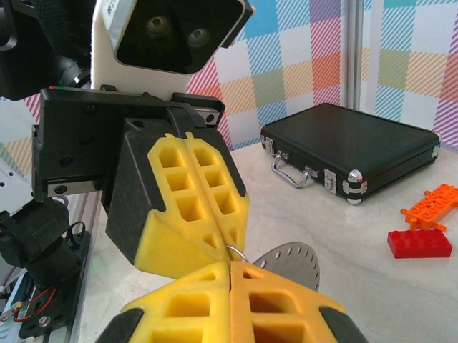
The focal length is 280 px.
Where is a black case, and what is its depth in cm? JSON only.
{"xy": [358, 147], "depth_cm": 49.9}
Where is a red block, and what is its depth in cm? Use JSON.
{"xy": [418, 243], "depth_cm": 35.7}
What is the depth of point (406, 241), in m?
0.366
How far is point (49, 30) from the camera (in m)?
0.155
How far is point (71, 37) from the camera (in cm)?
15.8
